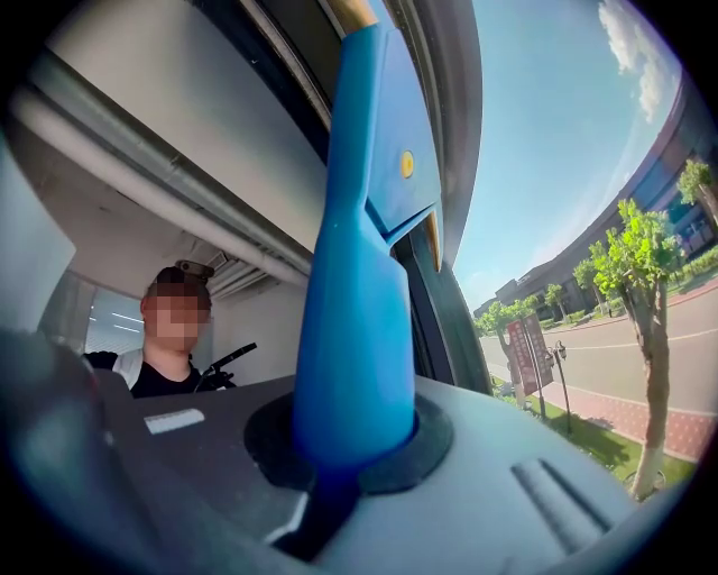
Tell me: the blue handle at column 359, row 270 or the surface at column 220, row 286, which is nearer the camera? The blue handle at column 359, row 270
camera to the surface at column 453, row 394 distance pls 0.063m
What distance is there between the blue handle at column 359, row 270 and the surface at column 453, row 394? 0.070m
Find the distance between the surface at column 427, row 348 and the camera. 0.533m
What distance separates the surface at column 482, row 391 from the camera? 0.463m
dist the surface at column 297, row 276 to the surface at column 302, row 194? 0.919m
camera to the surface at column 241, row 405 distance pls 0.054m
